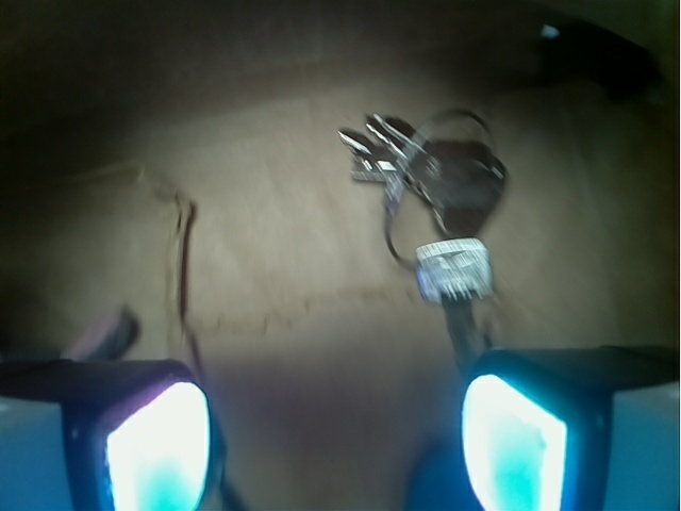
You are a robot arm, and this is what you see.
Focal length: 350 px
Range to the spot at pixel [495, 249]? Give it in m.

About 0.127 m.

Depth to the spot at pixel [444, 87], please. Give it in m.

About 0.129 m.

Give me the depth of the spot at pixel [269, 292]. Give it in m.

About 0.121 m.

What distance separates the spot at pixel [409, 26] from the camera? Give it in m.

About 0.117 m.

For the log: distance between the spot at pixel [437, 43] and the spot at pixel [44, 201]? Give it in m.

About 0.150 m.

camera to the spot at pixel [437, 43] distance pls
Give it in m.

About 0.122 m.

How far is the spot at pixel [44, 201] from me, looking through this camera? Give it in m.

About 0.115 m.

